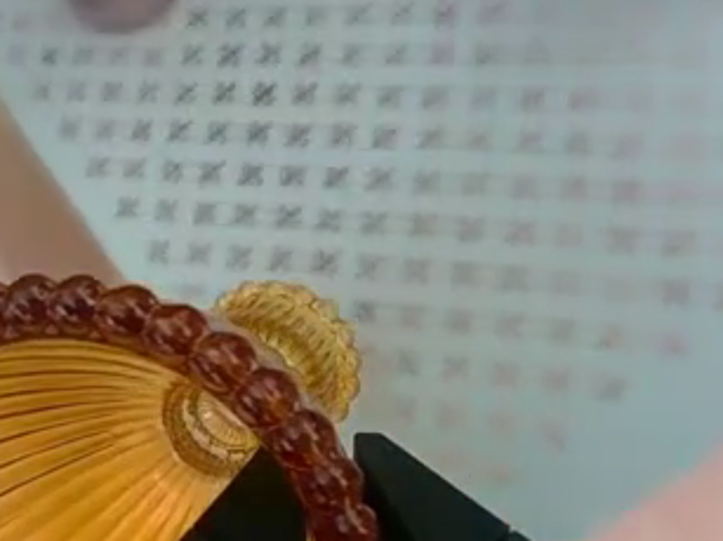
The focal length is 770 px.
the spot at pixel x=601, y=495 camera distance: 16.9 centimetres
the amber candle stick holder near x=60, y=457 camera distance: 10.2 centimetres
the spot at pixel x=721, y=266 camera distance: 17.7 centimetres
